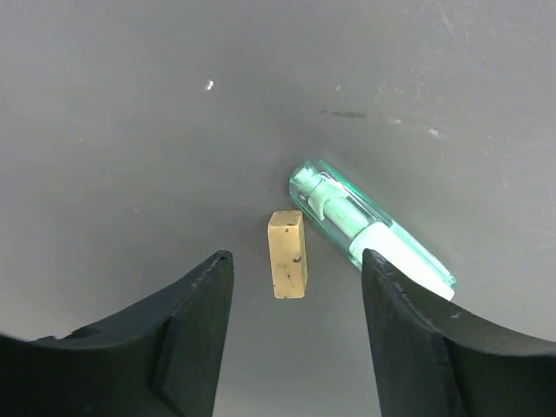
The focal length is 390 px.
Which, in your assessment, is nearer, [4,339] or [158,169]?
[4,339]

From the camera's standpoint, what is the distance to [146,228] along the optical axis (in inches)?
7.44

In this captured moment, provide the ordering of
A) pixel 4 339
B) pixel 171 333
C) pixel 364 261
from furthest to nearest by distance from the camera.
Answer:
1. pixel 364 261
2. pixel 171 333
3. pixel 4 339

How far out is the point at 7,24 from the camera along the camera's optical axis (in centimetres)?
17.0

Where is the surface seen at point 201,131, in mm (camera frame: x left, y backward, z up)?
(33, -171, 33)

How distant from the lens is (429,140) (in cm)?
15.8

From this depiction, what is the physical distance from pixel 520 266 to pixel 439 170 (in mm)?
58

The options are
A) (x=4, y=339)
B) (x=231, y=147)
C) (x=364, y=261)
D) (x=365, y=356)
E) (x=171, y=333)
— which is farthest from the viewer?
(x=365, y=356)

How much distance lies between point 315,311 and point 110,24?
6.12 inches

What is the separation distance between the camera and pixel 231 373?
0.679 feet

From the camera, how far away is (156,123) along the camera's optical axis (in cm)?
17.3

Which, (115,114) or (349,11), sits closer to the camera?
(349,11)

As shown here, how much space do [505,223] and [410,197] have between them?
42 mm

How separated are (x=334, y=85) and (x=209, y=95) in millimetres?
52

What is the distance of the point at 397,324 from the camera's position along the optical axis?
0.094m

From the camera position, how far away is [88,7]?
16.3 centimetres

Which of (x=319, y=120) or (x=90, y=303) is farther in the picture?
(x=90, y=303)

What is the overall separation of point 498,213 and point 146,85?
16.0 cm

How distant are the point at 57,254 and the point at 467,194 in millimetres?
198

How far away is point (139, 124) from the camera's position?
0.572 feet

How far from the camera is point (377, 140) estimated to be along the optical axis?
0.528 ft

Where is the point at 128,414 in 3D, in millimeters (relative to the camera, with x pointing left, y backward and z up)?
(25, -66, -35)

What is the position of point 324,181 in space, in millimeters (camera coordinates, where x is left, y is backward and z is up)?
(-19, -160, 11)
